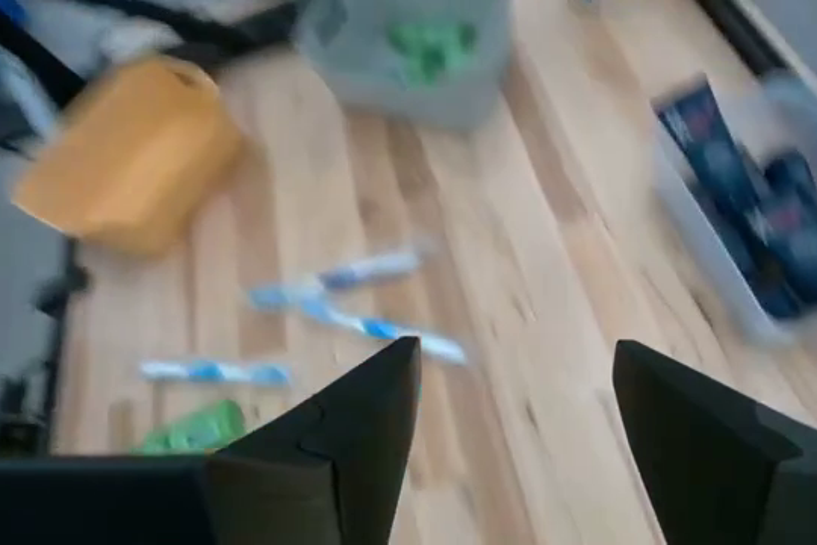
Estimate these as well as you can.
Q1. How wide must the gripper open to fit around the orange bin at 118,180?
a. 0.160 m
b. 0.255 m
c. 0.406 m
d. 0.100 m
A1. a

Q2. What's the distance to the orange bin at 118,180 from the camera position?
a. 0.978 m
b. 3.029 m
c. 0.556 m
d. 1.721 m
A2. c

